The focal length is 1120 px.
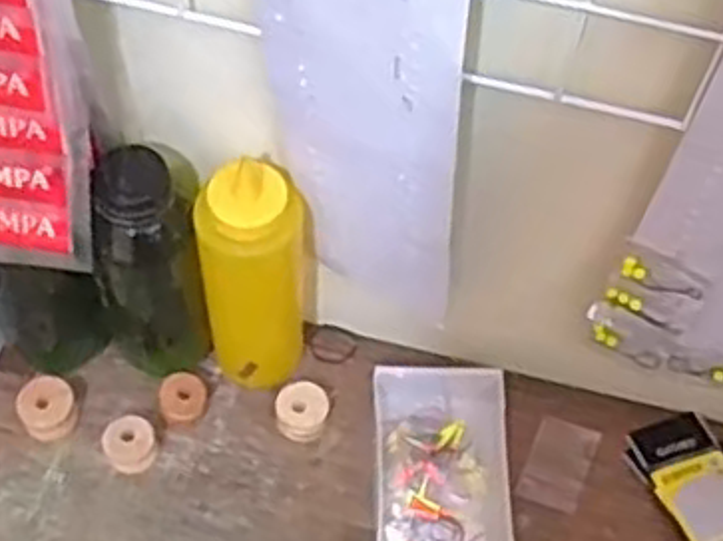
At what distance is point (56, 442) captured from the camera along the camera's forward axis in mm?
706

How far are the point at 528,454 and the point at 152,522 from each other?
9.55 inches

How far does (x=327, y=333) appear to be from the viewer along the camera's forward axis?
0.760 metres

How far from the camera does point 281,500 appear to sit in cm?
69.7

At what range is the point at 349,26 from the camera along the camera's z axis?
18.93 inches

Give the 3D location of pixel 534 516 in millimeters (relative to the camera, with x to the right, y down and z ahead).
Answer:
(109, 155, 693)

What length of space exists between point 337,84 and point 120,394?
0.301 m

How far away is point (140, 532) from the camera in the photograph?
68.1cm

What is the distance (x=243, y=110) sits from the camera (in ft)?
2.086

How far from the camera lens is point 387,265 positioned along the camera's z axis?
2.085 feet

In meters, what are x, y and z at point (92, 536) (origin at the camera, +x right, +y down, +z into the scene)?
(-0.165, 0.164, 0.680)

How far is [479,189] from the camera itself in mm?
591

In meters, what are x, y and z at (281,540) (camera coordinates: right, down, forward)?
(-0.049, 0.168, 0.685)

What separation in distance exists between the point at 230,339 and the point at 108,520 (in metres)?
0.134

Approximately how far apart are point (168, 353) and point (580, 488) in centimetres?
27.8

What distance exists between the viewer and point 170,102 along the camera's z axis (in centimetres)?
62.0
